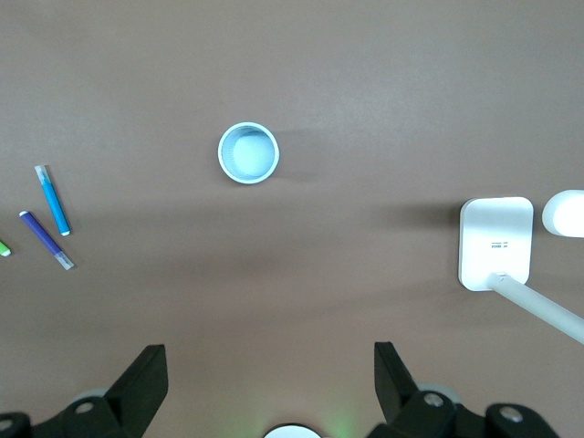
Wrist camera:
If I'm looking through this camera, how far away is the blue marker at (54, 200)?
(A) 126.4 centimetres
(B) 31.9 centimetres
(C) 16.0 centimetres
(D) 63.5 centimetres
D
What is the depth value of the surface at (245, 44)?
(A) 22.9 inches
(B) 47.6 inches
A
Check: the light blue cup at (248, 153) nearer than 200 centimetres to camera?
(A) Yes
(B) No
A
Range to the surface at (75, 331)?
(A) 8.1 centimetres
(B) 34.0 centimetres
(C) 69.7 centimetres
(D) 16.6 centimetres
C
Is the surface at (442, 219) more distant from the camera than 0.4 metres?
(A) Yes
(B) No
A
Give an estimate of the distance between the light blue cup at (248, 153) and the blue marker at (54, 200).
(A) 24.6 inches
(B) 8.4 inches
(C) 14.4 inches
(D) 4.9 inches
C
